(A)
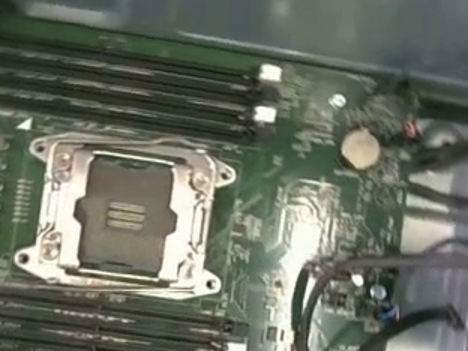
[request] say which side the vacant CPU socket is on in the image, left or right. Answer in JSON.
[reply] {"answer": "left"}
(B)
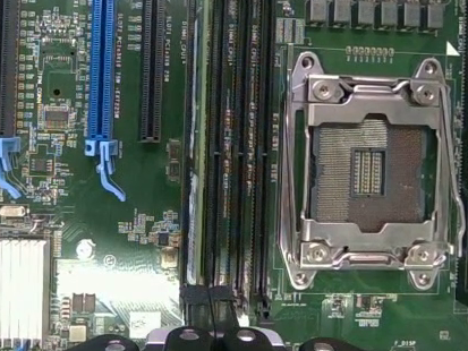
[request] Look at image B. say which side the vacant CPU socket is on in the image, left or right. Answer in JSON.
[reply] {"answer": "right"}
